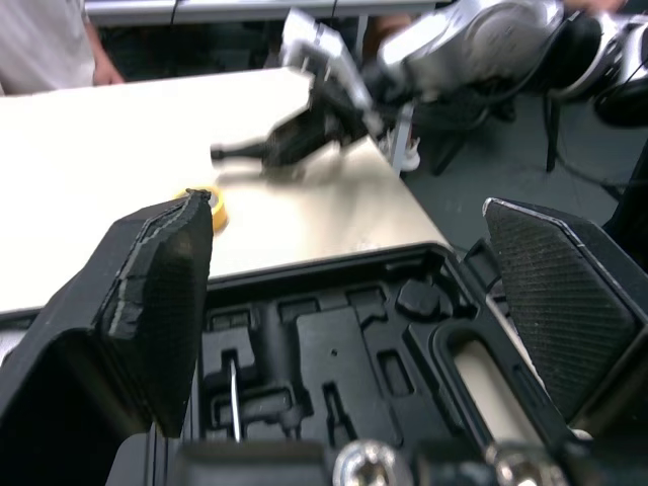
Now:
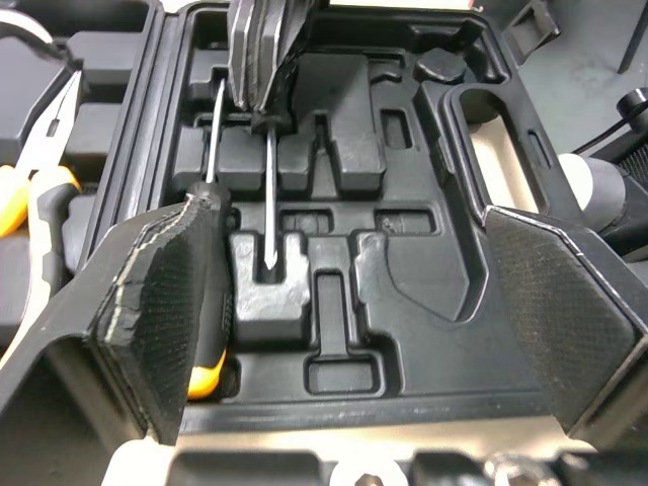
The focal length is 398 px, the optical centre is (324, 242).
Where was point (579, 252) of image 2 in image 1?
on the gripper
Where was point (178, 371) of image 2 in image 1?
on the gripper
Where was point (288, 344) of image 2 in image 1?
out of view
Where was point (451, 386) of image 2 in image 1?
out of view
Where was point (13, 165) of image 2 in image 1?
out of view
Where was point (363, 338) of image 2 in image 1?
out of view
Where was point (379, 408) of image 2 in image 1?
out of view
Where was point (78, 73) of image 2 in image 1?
hidden
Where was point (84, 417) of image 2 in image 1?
on the gripper
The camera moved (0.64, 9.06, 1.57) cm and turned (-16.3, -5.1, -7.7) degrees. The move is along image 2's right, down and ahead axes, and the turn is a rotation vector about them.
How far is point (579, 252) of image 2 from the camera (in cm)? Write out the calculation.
In image 1: it moves with the camera, so can't triangulate
Depth by eye ~ 6.8 cm
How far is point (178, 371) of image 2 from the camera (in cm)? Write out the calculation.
In image 1: it moves with the camera, so can't triangulate
Depth by eye ~ 7.4 cm
